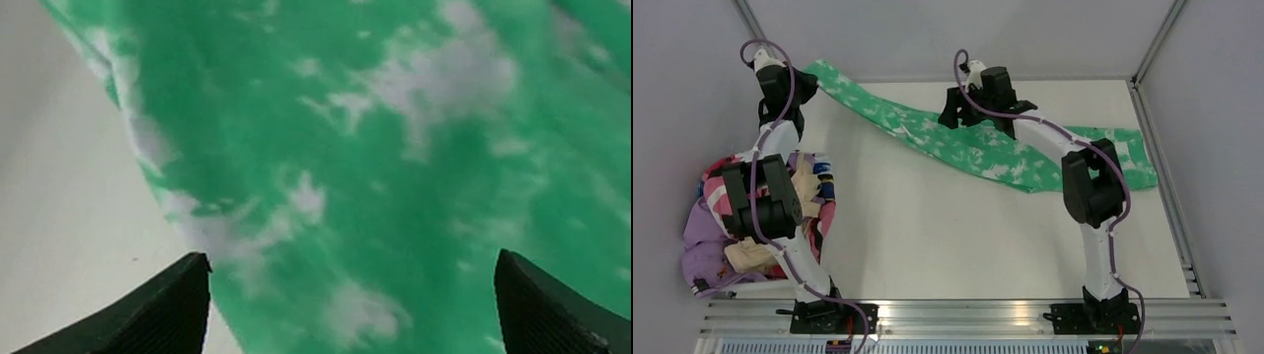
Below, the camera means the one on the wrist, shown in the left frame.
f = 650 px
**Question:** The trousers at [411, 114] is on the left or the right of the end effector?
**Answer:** right

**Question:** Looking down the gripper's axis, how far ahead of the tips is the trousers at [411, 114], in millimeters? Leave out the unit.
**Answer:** 100

